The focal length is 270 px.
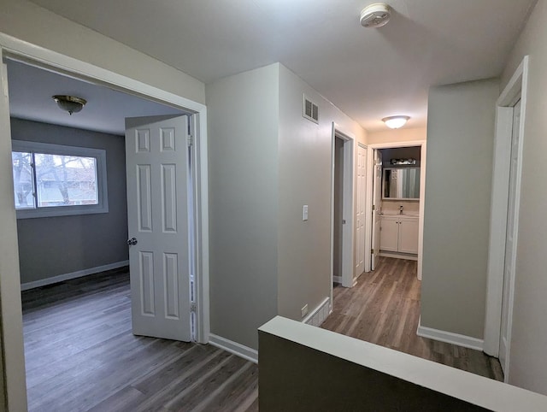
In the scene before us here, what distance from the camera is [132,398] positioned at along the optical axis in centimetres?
186

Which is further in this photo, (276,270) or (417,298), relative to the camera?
(417,298)

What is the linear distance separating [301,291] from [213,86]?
1992 mm

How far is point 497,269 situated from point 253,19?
101 inches

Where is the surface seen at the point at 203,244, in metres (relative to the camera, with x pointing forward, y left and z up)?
(2.45, 0.62, -0.34)

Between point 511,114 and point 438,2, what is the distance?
1.31 m

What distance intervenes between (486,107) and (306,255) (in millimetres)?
1993

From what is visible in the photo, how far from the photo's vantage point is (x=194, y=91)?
233 centimetres

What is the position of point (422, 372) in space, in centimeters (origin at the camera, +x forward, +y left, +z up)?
(77, -42, -47)

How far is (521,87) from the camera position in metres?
1.63

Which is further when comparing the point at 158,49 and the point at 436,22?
the point at 158,49

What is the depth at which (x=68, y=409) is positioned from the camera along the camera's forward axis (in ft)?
5.81

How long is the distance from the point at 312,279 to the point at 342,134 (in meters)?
1.82

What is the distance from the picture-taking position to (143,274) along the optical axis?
2.60 m

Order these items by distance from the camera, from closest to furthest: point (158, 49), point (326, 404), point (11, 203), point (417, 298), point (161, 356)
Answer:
1. point (326, 404)
2. point (11, 203)
3. point (158, 49)
4. point (161, 356)
5. point (417, 298)

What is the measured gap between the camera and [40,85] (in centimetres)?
252

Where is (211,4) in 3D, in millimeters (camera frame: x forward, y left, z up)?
(1392, 315, 1023)

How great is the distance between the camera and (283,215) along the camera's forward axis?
2.17 m

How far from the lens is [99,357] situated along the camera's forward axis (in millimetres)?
2303

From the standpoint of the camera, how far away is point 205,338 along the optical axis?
252cm

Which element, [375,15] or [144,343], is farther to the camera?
[144,343]

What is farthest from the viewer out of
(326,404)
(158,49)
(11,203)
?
(158,49)

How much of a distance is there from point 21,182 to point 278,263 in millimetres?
3867
